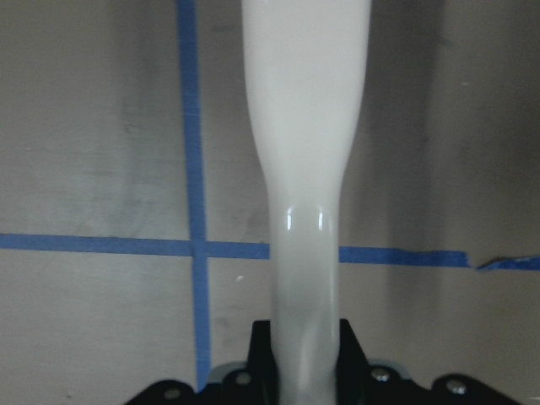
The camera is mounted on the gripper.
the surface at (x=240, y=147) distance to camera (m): 0.21
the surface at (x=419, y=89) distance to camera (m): 0.20
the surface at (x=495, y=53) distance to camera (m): 0.19
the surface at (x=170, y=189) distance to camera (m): 0.22
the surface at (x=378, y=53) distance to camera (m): 0.20
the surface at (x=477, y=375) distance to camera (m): 0.24
